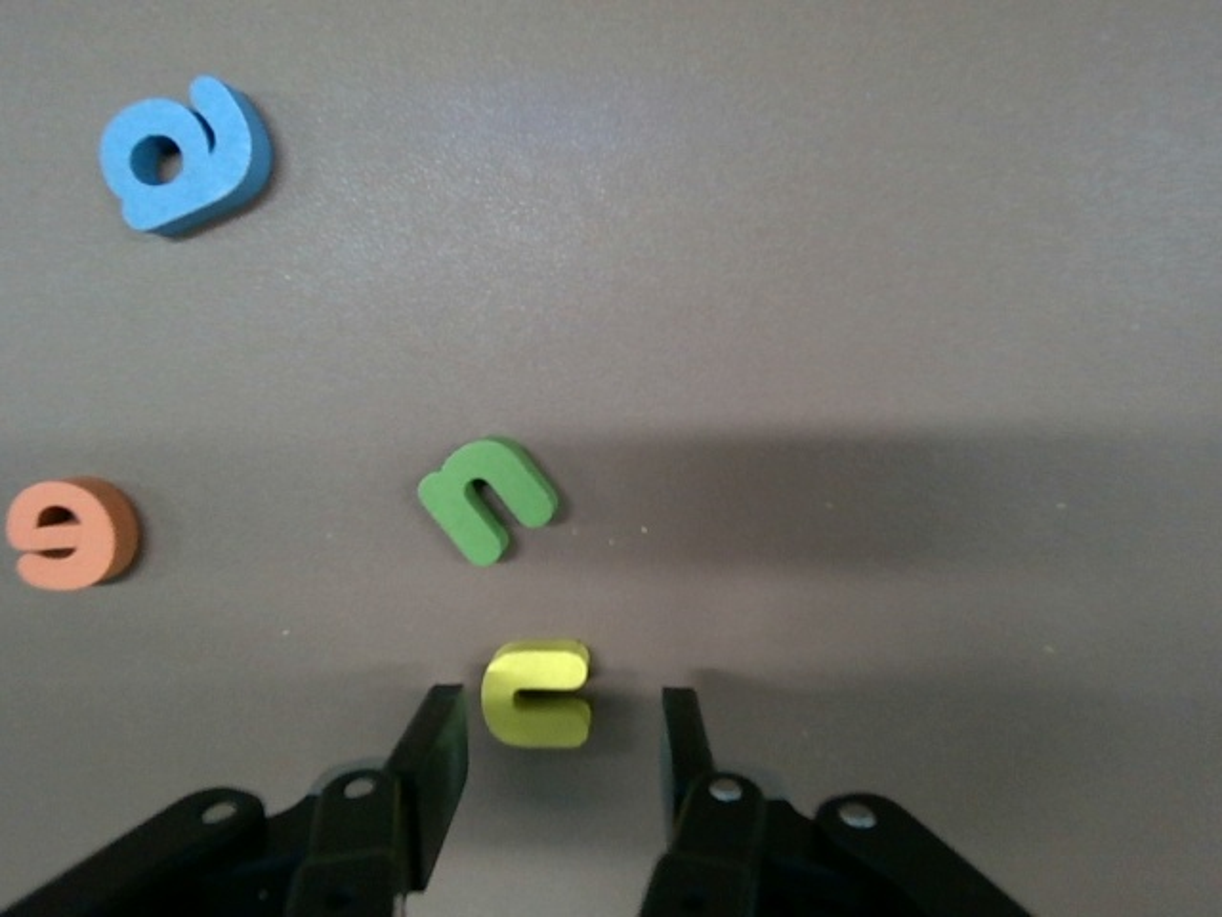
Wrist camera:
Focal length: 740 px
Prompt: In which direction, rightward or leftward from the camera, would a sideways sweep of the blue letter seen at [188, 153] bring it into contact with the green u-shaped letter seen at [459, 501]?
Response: rightward

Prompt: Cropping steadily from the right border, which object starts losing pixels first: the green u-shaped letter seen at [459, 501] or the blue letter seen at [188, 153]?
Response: the green u-shaped letter

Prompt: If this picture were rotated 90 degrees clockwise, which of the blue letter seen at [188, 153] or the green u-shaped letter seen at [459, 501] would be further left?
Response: the green u-shaped letter

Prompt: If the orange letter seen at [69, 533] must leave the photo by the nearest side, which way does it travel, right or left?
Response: left

